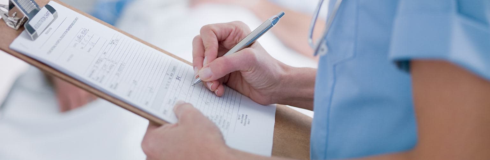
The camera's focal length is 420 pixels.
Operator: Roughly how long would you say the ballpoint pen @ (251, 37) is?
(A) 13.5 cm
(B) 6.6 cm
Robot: A
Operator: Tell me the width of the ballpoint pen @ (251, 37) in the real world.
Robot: 1.0 cm.
